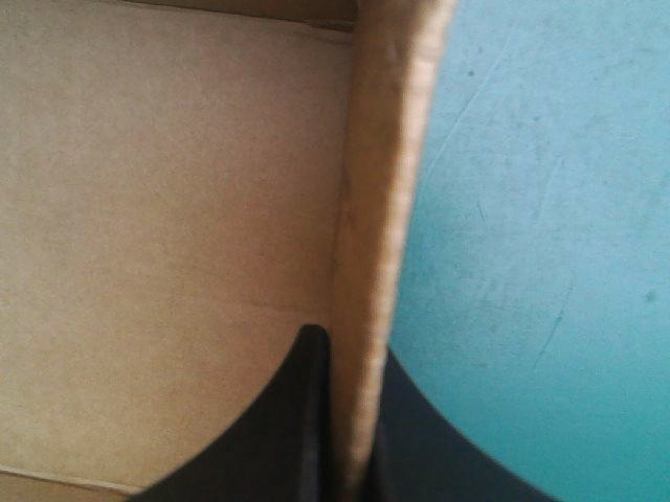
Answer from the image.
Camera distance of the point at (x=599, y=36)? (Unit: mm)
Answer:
200 millimeters.
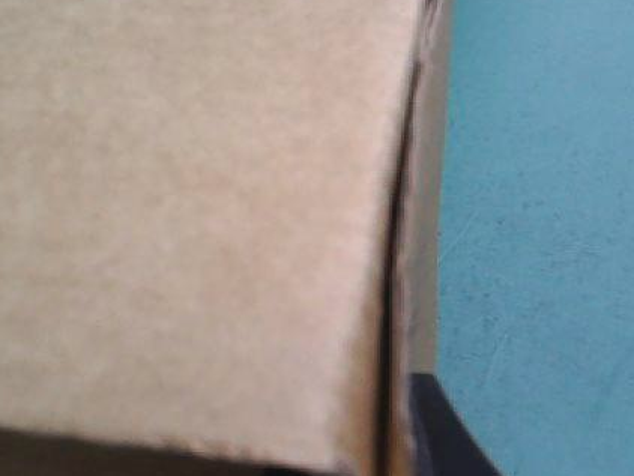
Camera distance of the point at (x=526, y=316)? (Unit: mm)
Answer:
291 millimeters.
